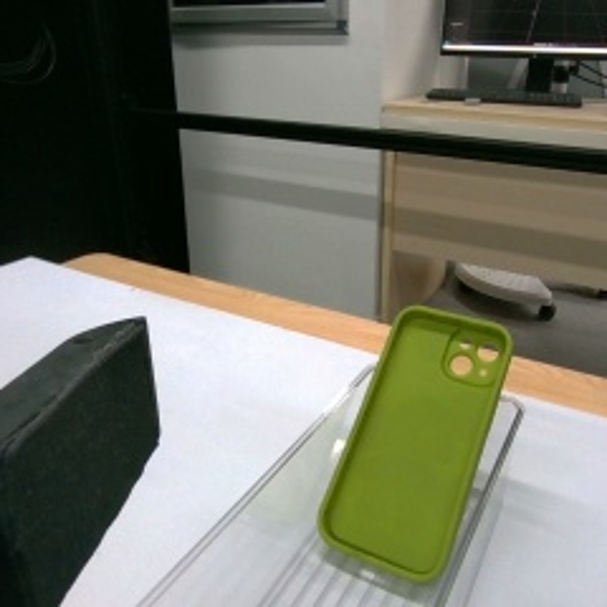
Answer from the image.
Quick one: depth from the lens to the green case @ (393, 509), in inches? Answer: 12.0
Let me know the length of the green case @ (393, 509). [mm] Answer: 150
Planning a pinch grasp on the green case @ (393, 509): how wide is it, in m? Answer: 0.072
